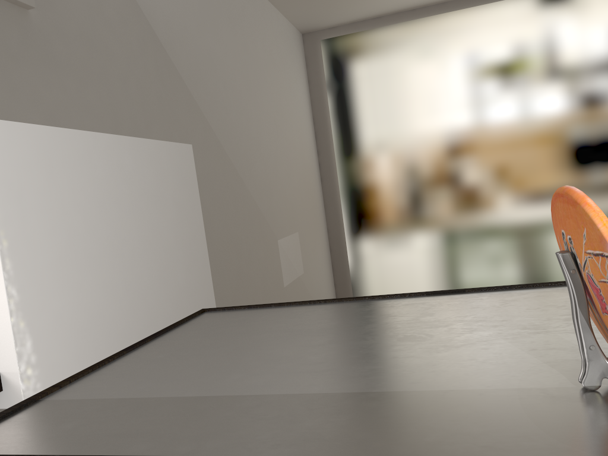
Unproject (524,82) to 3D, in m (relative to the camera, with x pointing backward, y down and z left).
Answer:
(-4.04, -1.12, -1.69)

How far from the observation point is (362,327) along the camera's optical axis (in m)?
0.83

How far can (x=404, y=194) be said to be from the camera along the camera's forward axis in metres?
4.35

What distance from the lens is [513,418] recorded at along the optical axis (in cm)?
46

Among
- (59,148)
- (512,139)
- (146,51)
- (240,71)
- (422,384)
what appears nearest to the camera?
(422,384)

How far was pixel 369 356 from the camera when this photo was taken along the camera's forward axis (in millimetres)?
682

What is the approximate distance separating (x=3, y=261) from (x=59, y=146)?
0.39 m

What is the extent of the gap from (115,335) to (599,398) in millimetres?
1485

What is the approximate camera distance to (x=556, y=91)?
3989 mm

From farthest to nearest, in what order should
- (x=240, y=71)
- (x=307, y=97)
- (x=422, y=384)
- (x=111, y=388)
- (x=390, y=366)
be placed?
(x=307, y=97), (x=240, y=71), (x=111, y=388), (x=390, y=366), (x=422, y=384)

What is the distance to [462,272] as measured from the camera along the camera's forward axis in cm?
428

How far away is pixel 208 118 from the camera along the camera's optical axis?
2.51 metres

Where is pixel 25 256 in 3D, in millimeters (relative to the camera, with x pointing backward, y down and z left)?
(-1357, 73, 717)

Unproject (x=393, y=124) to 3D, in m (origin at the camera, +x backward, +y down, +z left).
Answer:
(-4.33, -0.85, -0.74)

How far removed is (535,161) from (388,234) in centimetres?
127

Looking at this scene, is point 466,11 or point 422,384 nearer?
point 422,384

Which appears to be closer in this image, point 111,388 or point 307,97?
point 111,388

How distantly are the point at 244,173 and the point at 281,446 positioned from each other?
97.9 inches

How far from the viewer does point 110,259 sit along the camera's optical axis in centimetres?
168

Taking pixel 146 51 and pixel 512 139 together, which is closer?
pixel 146 51

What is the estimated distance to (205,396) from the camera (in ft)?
2.01

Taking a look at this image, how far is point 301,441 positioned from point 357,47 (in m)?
4.26

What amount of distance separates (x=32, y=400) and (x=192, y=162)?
5.61 feet
